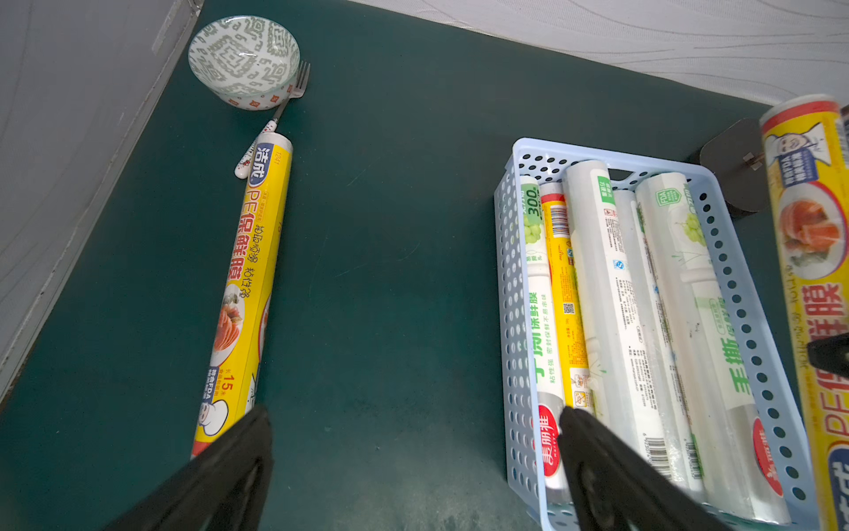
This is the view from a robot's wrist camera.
| sideways offset of the basket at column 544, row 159 from fingertips | right 0.14m |
| the fork horizontal offset from tool tip | left 0.20m |
| lateral gap from the jaws to the white roll at column 726, row 426 | right 0.26m |
| tool tip to the fork along axis | 0.29m |
